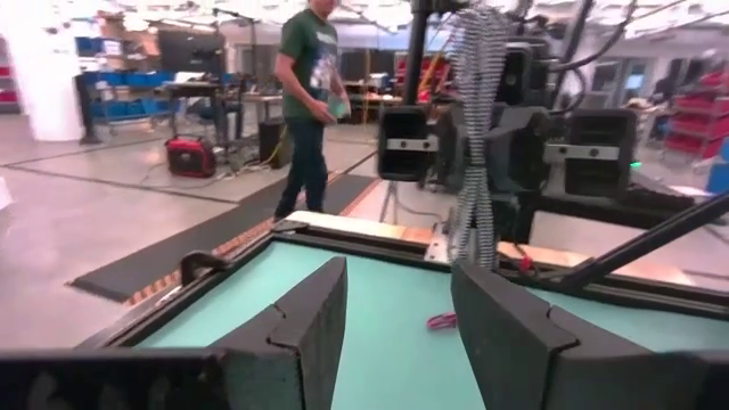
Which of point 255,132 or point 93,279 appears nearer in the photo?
point 93,279

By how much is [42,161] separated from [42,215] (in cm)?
200.0

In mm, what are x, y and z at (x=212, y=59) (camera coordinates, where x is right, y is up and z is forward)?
(-1830, 1754, 4320)

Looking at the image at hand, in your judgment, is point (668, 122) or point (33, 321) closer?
point (33, 321)

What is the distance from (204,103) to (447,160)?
181.77 inches

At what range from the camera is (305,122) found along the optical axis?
2294 millimetres

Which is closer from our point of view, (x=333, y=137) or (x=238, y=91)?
(x=238, y=91)

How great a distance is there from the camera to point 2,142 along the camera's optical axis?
484.0 cm

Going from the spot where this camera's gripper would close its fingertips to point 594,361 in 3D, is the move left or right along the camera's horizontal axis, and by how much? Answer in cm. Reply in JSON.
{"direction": "right", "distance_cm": 2.1}

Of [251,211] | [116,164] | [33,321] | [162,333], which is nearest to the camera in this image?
[162,333]

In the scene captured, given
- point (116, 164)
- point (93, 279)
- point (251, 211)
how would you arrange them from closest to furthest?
point (93, 279) → point (251, 211) → point (116, 164)

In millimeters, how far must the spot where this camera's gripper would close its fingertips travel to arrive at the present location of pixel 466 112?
158

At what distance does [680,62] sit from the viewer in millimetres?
4160

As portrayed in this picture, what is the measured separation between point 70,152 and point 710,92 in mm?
7805

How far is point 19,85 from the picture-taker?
177.70 inches

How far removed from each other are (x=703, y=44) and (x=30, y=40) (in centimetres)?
790.2

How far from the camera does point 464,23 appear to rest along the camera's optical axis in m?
0.224

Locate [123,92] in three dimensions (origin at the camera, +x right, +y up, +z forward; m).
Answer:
(-3.395, 1.610, 5.079)

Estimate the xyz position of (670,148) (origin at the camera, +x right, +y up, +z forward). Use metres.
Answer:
(3.657, 0.724, 4.405)

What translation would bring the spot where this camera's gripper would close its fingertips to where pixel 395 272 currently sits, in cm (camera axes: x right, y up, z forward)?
(3.6, -8.5, 49.1)

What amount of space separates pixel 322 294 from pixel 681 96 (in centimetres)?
571.3

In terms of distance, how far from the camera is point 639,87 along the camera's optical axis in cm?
432.8

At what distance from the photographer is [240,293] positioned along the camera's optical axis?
0.527 metres

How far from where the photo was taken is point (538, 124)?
0.272 m

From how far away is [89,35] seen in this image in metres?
4.898

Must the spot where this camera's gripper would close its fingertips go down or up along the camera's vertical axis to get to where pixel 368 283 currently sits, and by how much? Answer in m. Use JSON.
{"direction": "down", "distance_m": 0.095}

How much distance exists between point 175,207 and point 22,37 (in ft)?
11.634
